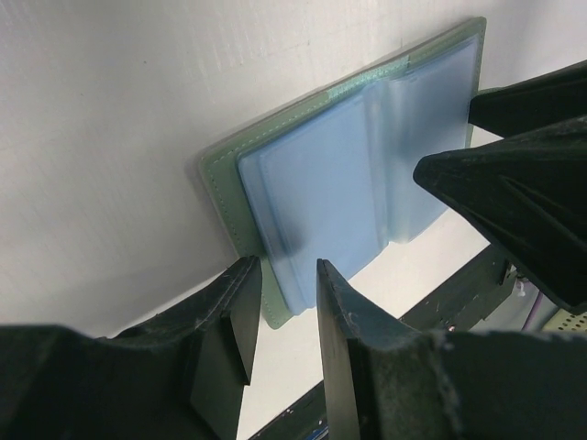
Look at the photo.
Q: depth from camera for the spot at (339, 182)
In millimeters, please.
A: 162 millimeters
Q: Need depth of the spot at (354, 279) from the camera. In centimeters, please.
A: 21.7 centimeters
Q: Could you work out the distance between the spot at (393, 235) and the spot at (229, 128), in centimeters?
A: 12.1 centimeters
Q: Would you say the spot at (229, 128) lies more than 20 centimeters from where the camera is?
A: No
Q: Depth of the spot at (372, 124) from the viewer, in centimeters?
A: 16.0 centimeters
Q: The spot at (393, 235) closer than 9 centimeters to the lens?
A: No
